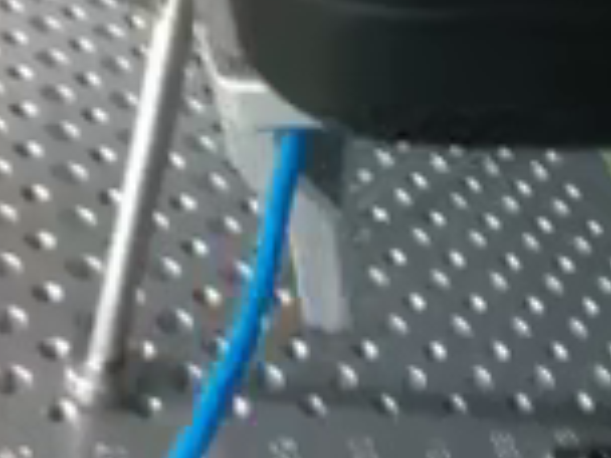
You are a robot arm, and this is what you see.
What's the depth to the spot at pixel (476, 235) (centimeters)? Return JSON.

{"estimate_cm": 38.7}

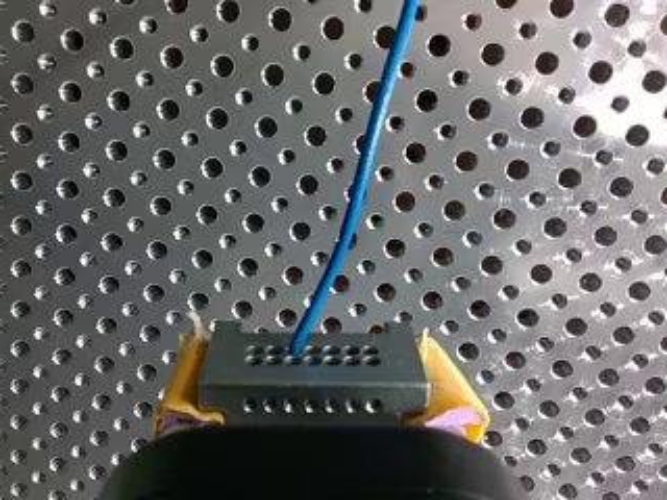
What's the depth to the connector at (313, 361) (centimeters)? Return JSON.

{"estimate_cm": 11.7}

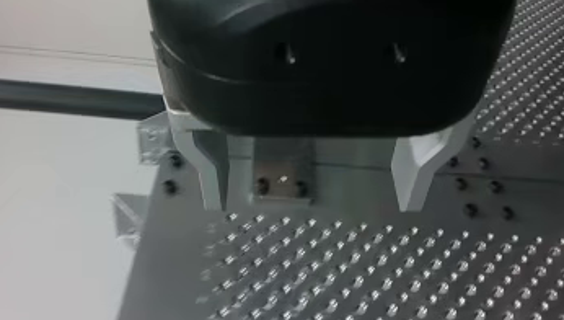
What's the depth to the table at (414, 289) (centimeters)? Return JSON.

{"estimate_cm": 34.4}

